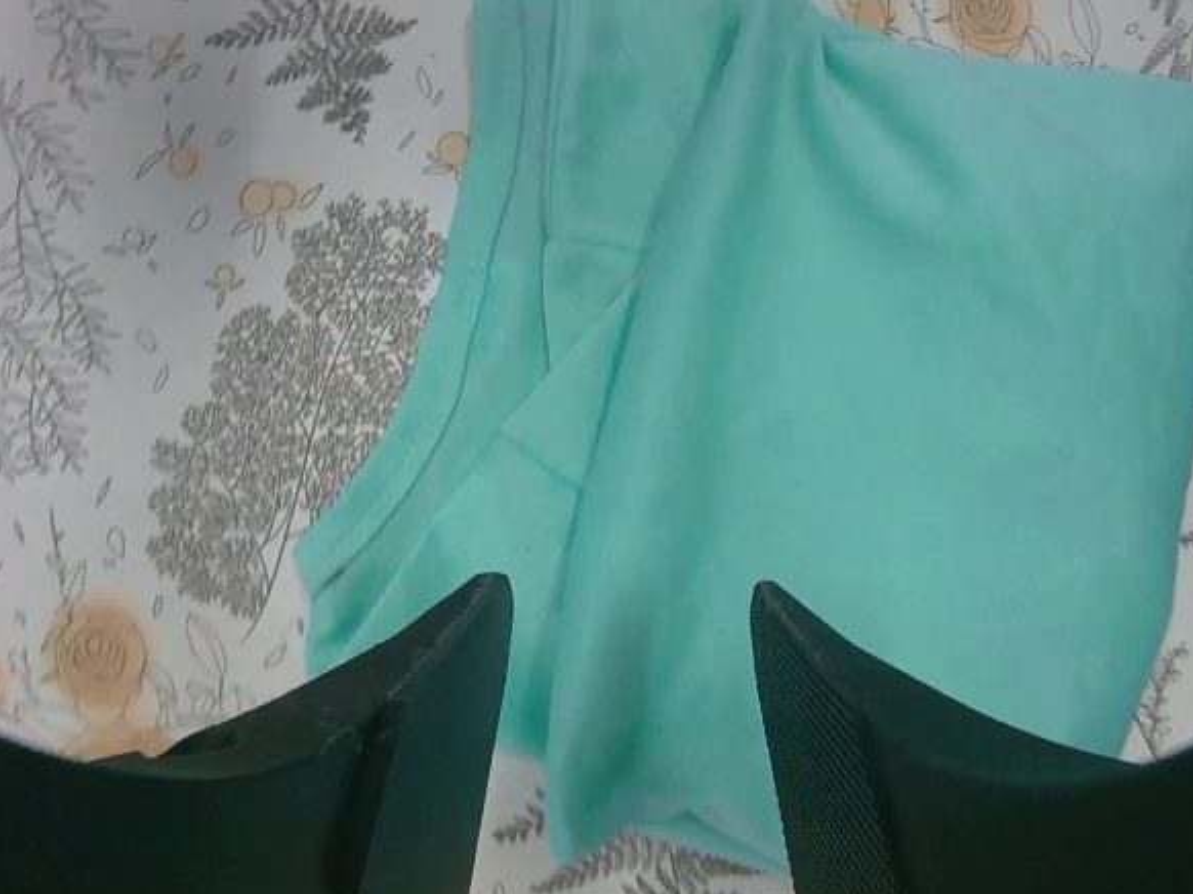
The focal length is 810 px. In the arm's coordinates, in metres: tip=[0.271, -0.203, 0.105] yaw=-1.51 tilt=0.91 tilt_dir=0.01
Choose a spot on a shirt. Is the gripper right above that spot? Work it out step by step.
Shirt: pixel (874, 347)
Where the gripper would land: (613, 575)
Error right in the image ≈ 0.070 m
Error up in the image ≈ 0.061 m
Image right, in the arm's axes = (cos(yaw), sin(yaw)) = (cos(-1.51), sin(-1.51)) = (0.061, -0.998)
Image up, in the arm's axes = (-sin(yaw), cos(yaw)) = (0.998, 0.061)
Move = error right × image right + error up × image up = 0.070 × (0.061, -0.998) + 0.061 × (0.998, 0.061) = (0.065, -0.066) m
New position = tip + move = (0.271, -0.203) + (0.065, -0.066) = (0.336, -0.269) m
Distance to move = √(0.065² + (-0.066)²) = 0.093 m
Lined up (within 0.02 m)? 0.093 ≥ 0.02, so no
